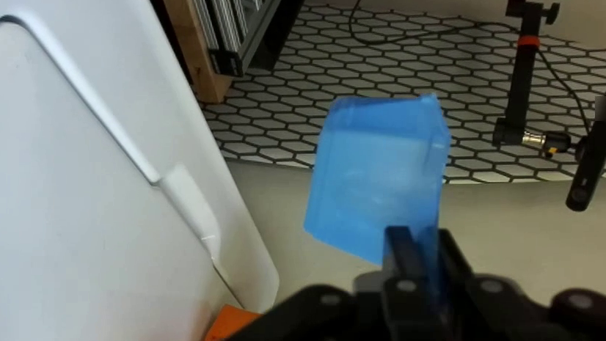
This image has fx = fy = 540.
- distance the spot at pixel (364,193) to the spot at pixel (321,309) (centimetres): 7
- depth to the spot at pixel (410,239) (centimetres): 15
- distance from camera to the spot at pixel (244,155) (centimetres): 92
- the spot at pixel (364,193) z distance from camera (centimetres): 18
